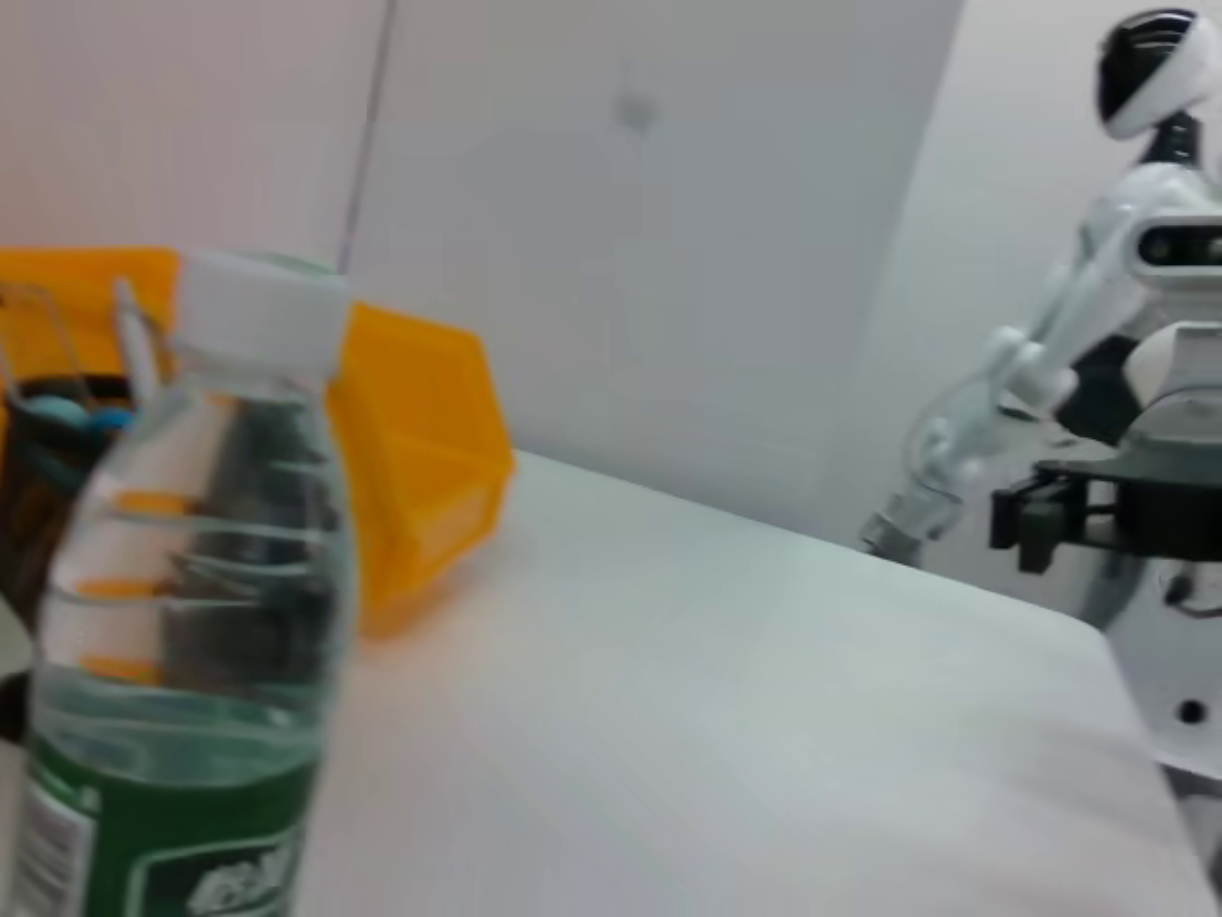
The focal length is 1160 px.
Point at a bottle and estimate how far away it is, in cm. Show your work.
Pixel: (197, 616)
Edge pixels: (50, 576), (353, 609)
Size in the image = sqrt((353 - 50)^2 + (609 - 576)^2) = 305 px
Physical size ≈ 5.8 cm
Depth = focal length * physical size / size in the image = 1160 * 5.8 / 305 = 22.1 cm
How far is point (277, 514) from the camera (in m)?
0.222
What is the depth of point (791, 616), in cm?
64.2
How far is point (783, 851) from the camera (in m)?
0.404
